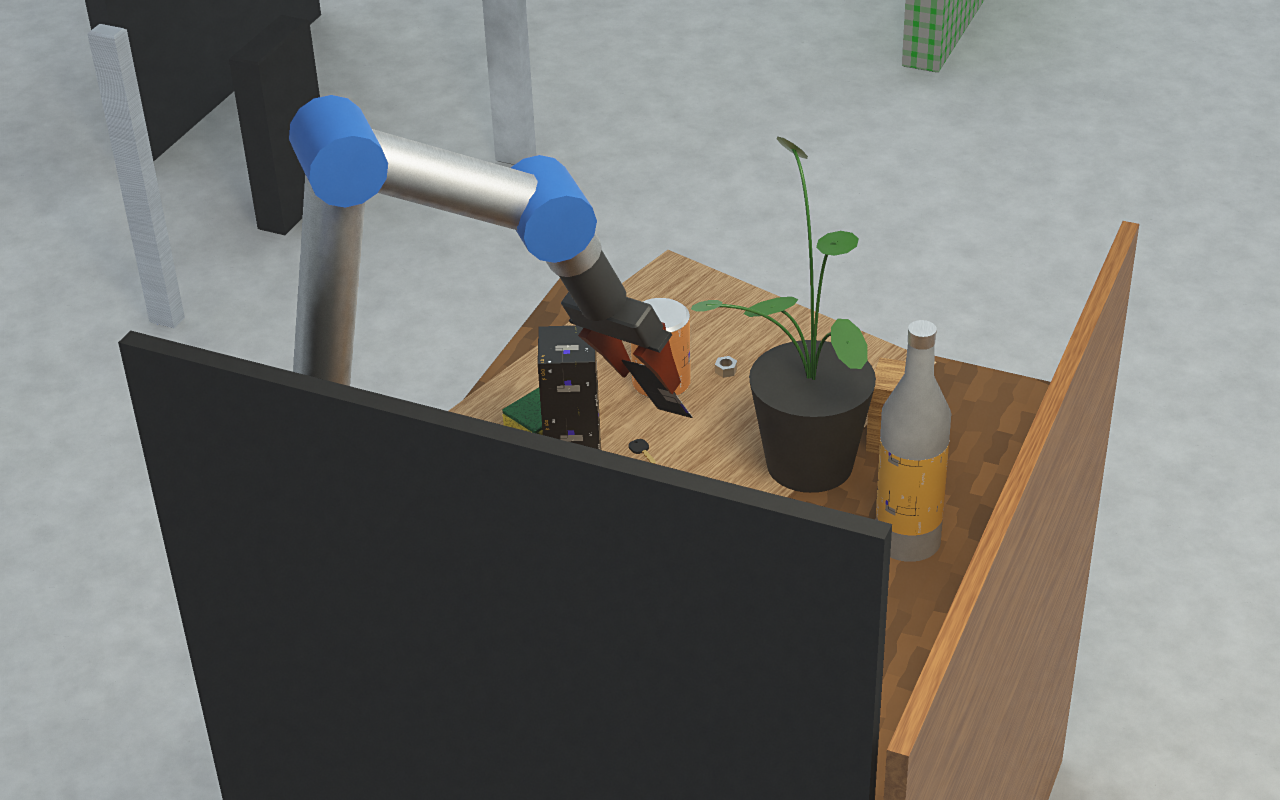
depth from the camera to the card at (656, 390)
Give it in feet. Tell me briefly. Maybe 7.2 ft.
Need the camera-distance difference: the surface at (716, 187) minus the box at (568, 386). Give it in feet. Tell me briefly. 6.2 ft farther.
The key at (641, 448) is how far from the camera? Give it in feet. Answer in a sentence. It's 8.3 ft away.
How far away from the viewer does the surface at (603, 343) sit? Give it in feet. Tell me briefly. Somewhere near 7.1 ft.
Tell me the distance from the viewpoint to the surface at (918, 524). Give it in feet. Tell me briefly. About 7.6 ft.
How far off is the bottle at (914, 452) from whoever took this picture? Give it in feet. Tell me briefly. Around 7.4 ft.
